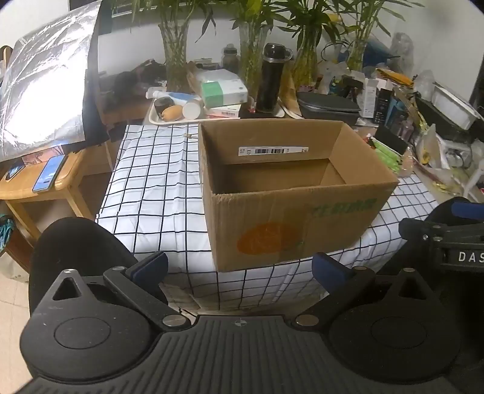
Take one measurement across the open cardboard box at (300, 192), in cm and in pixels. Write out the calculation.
True span ≈ 22.7 cm
Endpoints: (291, 120), (308, 257)
Apparent span = √((308 - 291)² + (257 - 120)²) = 138 px
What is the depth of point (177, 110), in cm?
60.7
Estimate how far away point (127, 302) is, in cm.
6.8
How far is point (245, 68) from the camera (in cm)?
68.1
